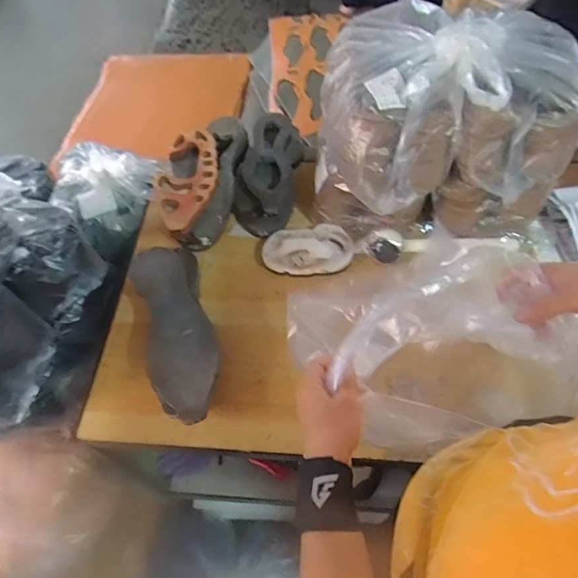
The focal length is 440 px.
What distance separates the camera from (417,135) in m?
0.673

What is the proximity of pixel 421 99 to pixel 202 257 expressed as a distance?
0.447 metres

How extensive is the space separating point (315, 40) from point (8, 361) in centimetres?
171.5

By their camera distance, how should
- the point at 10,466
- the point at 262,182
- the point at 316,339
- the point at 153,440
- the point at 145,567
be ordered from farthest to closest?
1. the point at 145,567
2. the point at 262,182
3. the point at 10,466
4. the point at 153,440
5. the point at 316,339

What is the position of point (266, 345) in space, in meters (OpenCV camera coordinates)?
(-0.038, 0.095, 0.731)

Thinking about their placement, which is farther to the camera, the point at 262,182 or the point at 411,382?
the point at 262,182

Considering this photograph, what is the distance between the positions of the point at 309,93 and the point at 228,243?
0.949 m

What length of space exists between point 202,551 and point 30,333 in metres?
0.749

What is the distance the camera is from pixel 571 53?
737 millimetres

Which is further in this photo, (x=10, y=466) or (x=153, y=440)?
(x=10, y=466)

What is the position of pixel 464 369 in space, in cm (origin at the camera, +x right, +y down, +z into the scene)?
(25.9, 12.0, 65.1)

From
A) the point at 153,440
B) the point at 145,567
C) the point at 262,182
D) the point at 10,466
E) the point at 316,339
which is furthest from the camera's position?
the point at 145,567

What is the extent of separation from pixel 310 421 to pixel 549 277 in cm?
26.9

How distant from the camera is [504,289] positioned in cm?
47.4

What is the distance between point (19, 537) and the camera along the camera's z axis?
0.722 meters

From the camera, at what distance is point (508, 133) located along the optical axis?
663mm

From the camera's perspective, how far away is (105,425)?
0.658 metres

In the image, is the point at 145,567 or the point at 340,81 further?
the point at 145,567

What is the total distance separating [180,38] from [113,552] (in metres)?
2.486

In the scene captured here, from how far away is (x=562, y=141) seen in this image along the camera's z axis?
2.215 feet

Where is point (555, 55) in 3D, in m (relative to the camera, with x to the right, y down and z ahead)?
(0.416, -0.364, 0.712)

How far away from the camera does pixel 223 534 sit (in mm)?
1086

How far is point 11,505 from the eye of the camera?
0.678 meters
